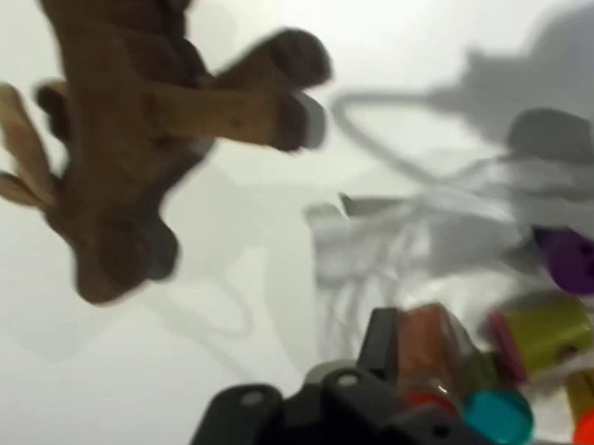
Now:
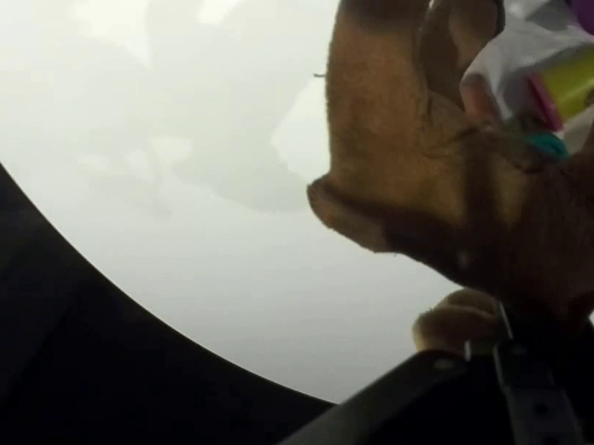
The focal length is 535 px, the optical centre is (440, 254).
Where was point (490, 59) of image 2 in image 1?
[452, 290]
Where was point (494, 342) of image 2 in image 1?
on the gripper
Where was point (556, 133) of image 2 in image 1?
[520, 387]
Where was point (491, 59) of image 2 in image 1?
[453, 290]
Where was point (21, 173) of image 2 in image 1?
out of view
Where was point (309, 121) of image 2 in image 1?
[232, 317]
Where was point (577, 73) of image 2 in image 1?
[546, 323]
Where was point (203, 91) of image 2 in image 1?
hidden
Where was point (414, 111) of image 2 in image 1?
moved
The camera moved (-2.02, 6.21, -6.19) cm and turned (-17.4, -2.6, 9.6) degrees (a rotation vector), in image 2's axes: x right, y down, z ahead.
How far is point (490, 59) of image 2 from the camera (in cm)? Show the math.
Match in image 1: (452, 290)
Lens distortion: small
Without the rotation = (452, 290) rotated by (17.4, 2.6, -9.6) degrees = (469, 121)
Shift in y = 121 - 59 = 62 px
Pixels from centre = 121 - 254 = -133 px
Depth = (focal length * move down - pixels from centre * move ahead) / shift = (535 * 6.21 - (-133) * (-6.19)) / 62 = (3322.35 - 823.27) / 62 = 2499.08 / 62 = 40.3 cm
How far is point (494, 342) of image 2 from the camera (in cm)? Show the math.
Match in image 1: it moves with the camera, so can't triangulate
Estimated depth: about 14.0 cm
